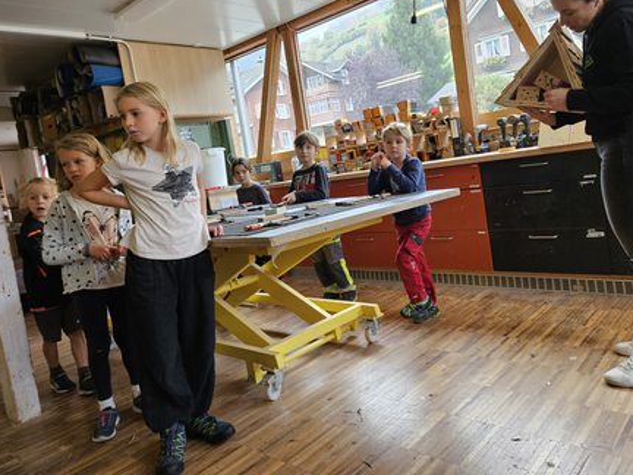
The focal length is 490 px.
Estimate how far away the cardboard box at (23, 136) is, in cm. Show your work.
Edges: (19, 121), (24, 148)
Actual size ≈ 35.9 cm
Size in the image = √((24 - 19)² + (148 - 121)²) = 27 px
Depth = focal length × actual size / size in the image = 490 × 35.9 / 27 = 651.5 cm
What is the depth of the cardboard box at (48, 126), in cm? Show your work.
Edges: (47, 114), (52, 140)
Actual size ≈ 30.6 cm
Size in the image = √((52 - 47)² + (140 - 114)²) = 26 px
Depth = focal length × actual size / size in the image = 490 × 30.6 / 26 = 576.7 cm
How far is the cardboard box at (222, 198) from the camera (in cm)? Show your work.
Edges: (207, 200), (237, 195)
Actual size ≈ 27.4 cm
Size in the image = √((237 - 207)² + (200 - 195)²) = 30 px
Depth = focal length × actual size / size in the image = 490 × 27.4 / 30 = 447.5 cm
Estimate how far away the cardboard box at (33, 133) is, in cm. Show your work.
Edges: (29, 117), (35, 146)
Actual size ≈ 37.4 cm
Size in the image = √((35 - 29)² + (146 - 117)²) = 30 px
Depth = focal length × actual size / size in the image = 490 × 37.4 / 30 = 610.9 cm
